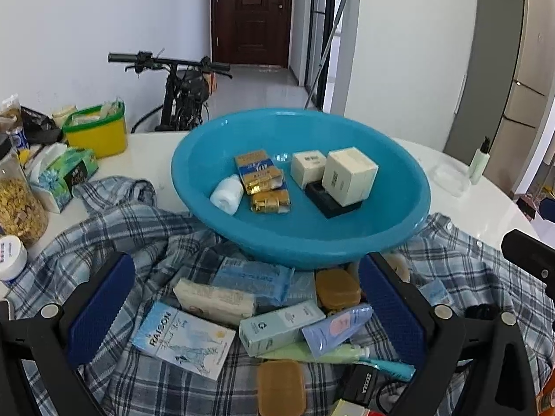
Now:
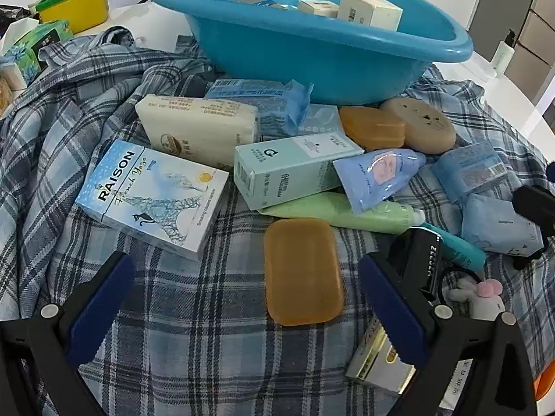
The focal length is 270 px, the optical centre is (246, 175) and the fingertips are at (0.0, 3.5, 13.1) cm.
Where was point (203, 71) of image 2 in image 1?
[215, 243]
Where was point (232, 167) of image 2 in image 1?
[237, 326]
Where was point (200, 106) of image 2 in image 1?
[217, 296]
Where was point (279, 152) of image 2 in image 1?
[268, 325]
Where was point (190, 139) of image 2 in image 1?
[209, 309]
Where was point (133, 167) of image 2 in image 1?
[171, 324]
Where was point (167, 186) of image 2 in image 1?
[196, 339]
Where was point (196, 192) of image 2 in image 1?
[215, 344]
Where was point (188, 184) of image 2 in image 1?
[209, 338]
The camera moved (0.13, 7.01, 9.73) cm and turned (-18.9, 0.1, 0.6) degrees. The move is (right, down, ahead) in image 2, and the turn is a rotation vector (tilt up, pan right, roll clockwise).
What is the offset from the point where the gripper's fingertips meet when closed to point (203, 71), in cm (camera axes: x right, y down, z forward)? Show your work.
Match in image 1: (215, 243)
Lens distortion: too large to triangulate
Estimated depth ≈ 23.4 cm
Right of the camera ≈ -4.0 cm
Down from the camera ≈ -9.6 cm
From the fingertips = (right, down, depth) - fingertips = (-4.0, -9.6, 23.4) - (0.0, 3.5, 13.1) = (-4.0, -13.1, 10.3) cm
Between the fingers? no
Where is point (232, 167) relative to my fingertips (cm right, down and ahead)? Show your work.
Match in image 1: (237, 326)
Lens distortion: too large to triangulate
Estimated depth ≈ 17.7 cm
Right of the camera = (x - centre x) · depth / focal length = (232 - 246) · 17.7 / 270 = -0.9 cm
Down from the camera = (y - centre y) · depth / focal length = (167 - 175) · 17.7 / 270 = -0.5 cm
From the fingertips = (right, down, depth) - fingertips = (-0.9, -0.5, 17.7) - (0.0, 3.5, 13.1) = (-0.9, -4.0, 4.6) cm
Between the fingers? no
